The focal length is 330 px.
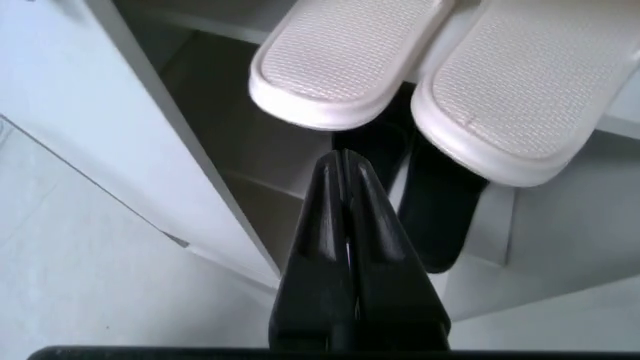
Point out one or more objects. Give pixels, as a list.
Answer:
- white slippers [340, 60]

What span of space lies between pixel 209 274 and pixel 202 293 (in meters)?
0.042

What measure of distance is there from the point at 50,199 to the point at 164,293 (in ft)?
1.562

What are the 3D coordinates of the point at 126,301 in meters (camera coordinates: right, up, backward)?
(-0.431, -0.280, -0.733)

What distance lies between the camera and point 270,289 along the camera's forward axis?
69.9 cm

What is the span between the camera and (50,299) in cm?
75.9

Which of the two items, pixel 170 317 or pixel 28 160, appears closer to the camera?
pixel 170 317

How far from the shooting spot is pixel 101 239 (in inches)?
32.37

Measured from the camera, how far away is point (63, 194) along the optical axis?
2.974ft

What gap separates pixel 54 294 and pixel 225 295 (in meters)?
0.423

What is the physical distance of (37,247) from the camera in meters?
0.828

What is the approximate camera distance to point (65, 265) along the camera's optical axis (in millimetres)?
794

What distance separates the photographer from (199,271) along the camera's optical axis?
0.739 meters

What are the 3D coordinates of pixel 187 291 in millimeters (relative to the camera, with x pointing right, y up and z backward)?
(-290, -254, -727)

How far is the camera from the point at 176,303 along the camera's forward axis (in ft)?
2.368

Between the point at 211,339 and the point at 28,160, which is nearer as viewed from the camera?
the point at 211,339

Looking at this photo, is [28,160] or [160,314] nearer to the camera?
[160,314]

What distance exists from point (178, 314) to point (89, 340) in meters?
0.197
